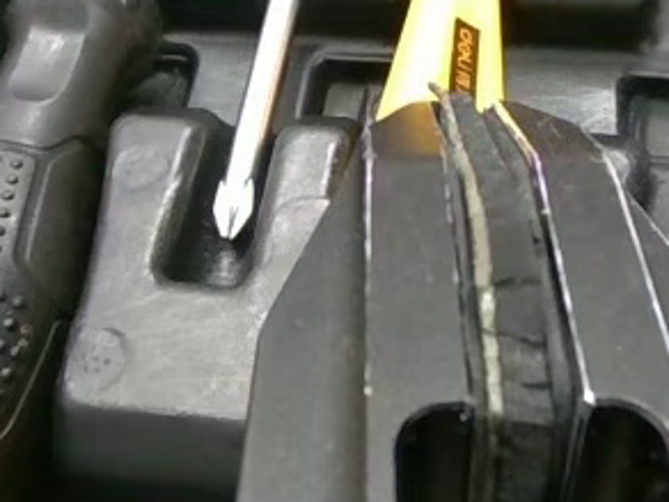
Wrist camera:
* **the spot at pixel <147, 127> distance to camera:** 11.1 cm.
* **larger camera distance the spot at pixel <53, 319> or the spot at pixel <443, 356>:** The spot at pixel <53, 319>.
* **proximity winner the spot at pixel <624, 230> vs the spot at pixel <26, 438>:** The spot at pixel <624, 230>.
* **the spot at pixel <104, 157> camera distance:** 11.2 cm.
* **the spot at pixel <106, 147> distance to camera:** 11.3 cm.
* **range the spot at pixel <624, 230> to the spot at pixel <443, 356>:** 1.9 cm.
